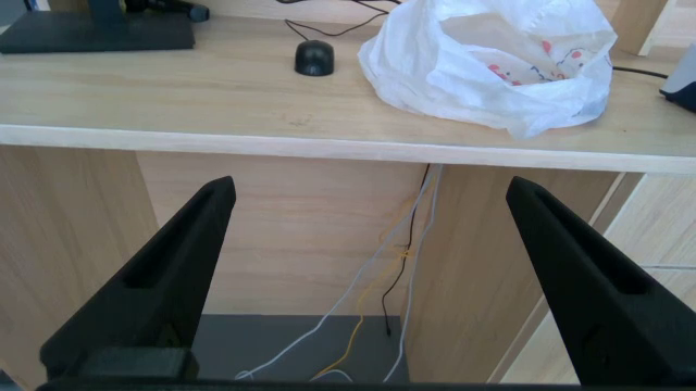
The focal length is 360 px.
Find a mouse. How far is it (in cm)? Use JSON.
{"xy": [312, 54], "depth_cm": 43.0}
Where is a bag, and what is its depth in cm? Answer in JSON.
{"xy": [508, 45], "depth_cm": 47.6}
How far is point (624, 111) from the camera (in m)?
0.388
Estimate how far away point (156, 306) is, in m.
0.073
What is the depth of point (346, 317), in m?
1.160
